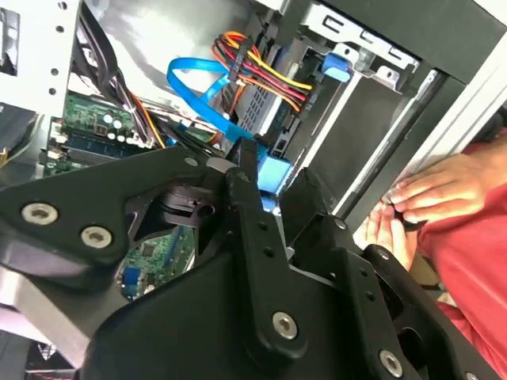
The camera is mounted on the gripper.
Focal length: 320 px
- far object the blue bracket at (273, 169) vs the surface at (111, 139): surface at (111, 139)
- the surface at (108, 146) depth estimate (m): 0.32
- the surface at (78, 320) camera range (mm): 59
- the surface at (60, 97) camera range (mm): 159
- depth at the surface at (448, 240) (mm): 723
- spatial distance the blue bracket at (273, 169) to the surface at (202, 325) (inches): 7
